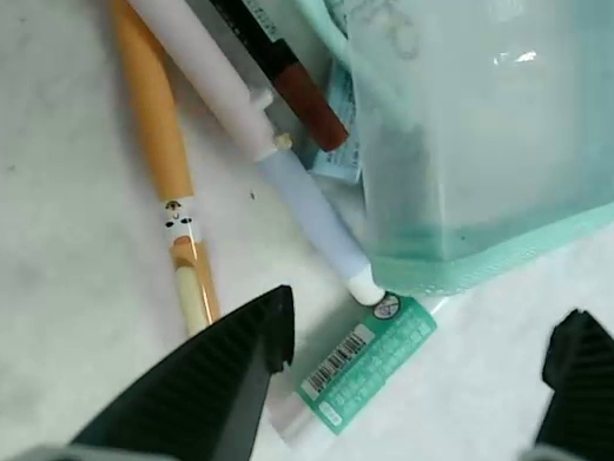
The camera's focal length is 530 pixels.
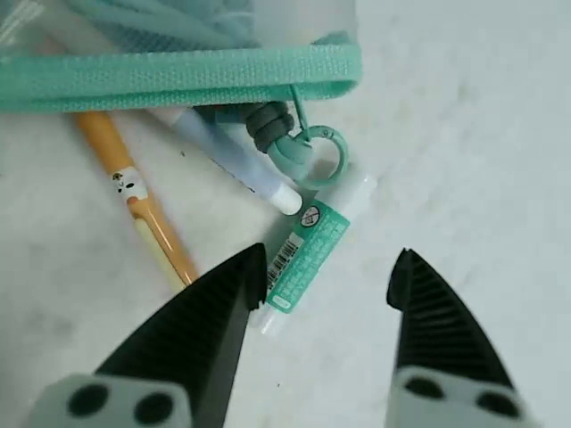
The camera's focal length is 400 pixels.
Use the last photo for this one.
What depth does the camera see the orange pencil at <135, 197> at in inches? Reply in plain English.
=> Along the camera's viewing axis, the orange pencil at <135, 197> is 6.1 in out.
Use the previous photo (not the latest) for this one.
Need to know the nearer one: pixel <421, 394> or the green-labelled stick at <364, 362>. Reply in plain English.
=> Out of pixel <421, 394> and the green-labelled stick at <364, 362>, closest to the camera is the green-labelled stick at <364, 362>.
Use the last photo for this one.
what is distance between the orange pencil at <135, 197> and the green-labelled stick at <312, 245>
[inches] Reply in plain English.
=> Taking depth into account, the orange pencil at <135, 197> and the green-labelled stick at <312, 245> are 2.8 in apart.
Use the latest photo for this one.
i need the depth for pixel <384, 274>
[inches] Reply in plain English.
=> Pixel <384, 274> appears at a camera distance of 7.6 in.
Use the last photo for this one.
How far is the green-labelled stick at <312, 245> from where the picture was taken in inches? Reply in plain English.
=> The green-labelled stick at <312, 245> lies at roughly 6.5 in from the camera.
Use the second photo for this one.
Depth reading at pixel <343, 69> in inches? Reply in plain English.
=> Pixel <343, 69> has a depth from the camera of 5.0 in.
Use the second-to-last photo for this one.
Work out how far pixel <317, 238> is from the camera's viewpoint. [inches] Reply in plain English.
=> From the lens, pixel <317, 238> is about 6.4 in away.
